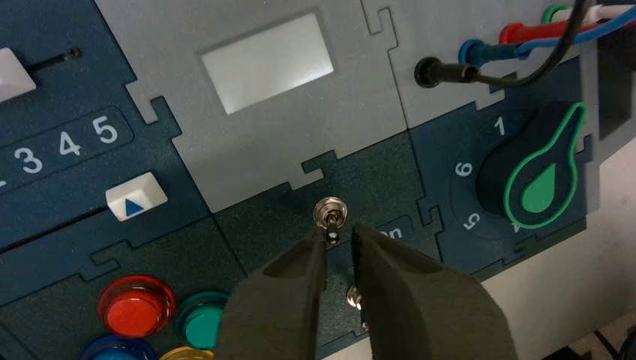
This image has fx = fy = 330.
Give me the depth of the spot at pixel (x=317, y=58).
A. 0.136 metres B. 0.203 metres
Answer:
A
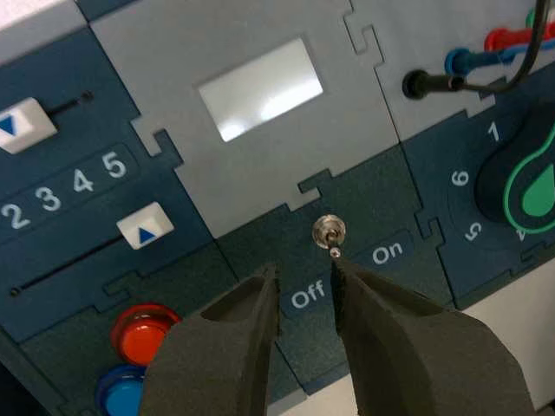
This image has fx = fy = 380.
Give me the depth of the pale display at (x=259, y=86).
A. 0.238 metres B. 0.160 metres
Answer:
B
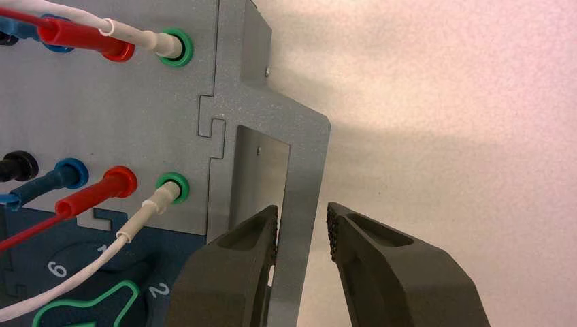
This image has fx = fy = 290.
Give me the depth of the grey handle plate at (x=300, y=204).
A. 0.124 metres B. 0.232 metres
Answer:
A
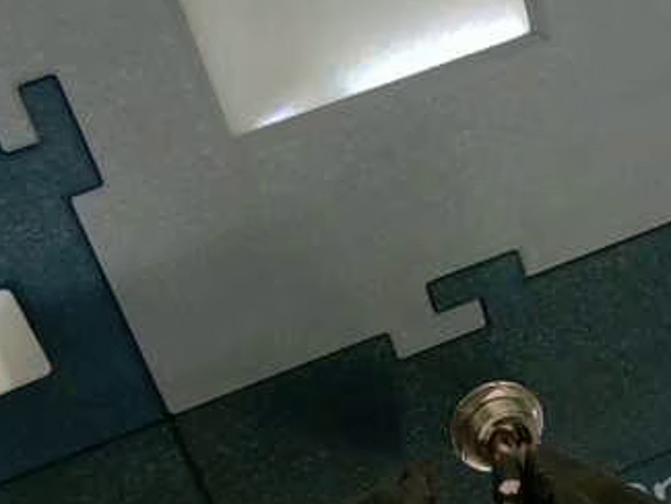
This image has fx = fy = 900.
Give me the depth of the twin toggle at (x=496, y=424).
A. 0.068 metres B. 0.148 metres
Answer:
B
